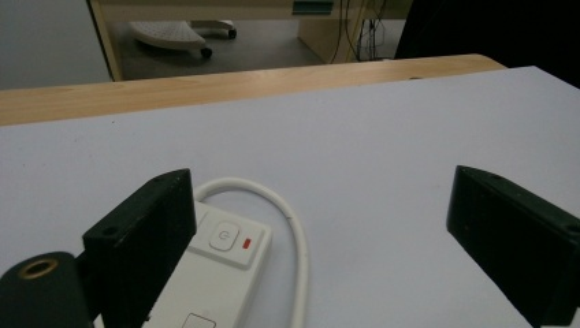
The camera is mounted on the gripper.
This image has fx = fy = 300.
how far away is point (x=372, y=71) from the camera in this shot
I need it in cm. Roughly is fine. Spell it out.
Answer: Forty-seven centimetres
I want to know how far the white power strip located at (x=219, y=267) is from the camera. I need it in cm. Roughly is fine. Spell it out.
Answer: Sixteen centimetres
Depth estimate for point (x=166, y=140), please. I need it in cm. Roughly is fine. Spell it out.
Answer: Twenty-six centimetres
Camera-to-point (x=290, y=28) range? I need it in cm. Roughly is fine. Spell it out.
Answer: Two hundred fifteen centimetres
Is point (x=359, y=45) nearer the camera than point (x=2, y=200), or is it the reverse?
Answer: Point (x=2, y=200)
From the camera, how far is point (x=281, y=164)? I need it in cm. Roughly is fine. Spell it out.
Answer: Twenty-six centimetres
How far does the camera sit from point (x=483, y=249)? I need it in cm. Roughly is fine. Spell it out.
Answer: Eight centimetres
